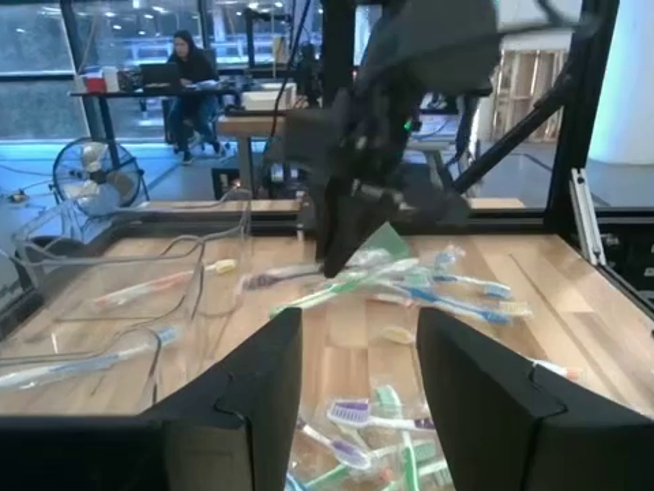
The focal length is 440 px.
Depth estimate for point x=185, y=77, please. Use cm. around 364.7 centimeters
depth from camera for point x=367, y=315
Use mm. around 509 millimeters
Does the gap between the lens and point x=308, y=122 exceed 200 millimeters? yes
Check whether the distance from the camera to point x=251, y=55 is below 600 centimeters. yes
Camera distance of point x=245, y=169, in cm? around 212.8 centimeters
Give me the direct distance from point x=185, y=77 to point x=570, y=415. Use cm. around 404.0 centimeters
